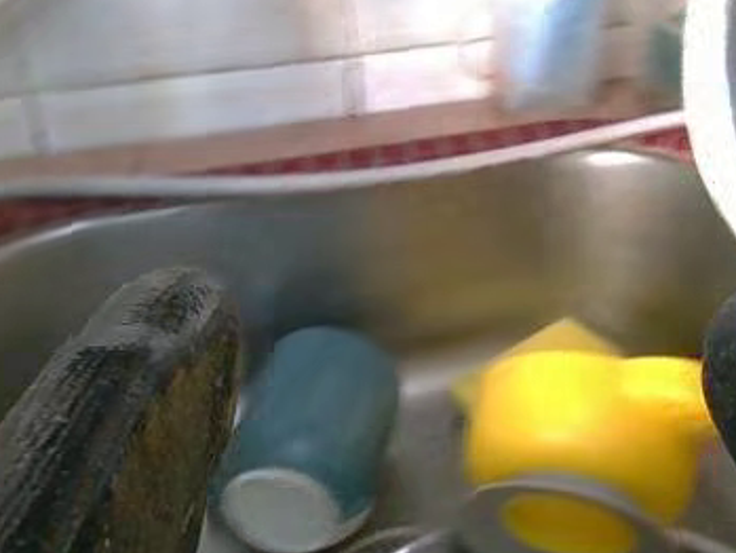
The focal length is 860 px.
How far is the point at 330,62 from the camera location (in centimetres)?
51.1

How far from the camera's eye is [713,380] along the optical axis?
10.0 cm

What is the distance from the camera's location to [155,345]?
80 millimetres

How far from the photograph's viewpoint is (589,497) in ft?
1.13

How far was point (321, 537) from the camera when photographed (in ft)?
1.32

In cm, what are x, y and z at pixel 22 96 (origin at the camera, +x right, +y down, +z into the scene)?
(-19.4, -10.2, 48.6)

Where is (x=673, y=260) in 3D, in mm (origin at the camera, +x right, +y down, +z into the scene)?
(168, -9, 457)

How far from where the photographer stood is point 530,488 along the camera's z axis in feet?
1.17

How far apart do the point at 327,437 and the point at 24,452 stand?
0.34 metres

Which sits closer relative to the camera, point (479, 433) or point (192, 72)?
point (479, 433)

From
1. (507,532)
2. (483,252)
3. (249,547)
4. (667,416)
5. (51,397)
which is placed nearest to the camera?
(51,397)

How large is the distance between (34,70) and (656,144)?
0.35 m

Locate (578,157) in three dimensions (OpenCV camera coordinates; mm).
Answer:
(116, -66, 461)

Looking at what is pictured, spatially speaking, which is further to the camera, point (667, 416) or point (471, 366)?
point (471, 366)

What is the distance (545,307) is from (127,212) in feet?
0.80

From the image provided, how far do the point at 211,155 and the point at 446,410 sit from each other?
196 millimetres

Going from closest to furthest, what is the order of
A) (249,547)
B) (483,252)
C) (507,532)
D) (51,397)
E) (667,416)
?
(51,397)
(667,416)
(507,532)
(249,547)
(483,252)

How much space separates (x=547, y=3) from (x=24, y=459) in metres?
0.44

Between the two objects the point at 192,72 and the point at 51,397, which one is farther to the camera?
the point at 192,72

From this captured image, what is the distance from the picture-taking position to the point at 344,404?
41.7 centimetres

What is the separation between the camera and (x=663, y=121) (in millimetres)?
452

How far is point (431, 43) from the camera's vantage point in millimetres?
516

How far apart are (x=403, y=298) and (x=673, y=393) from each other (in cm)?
18.1
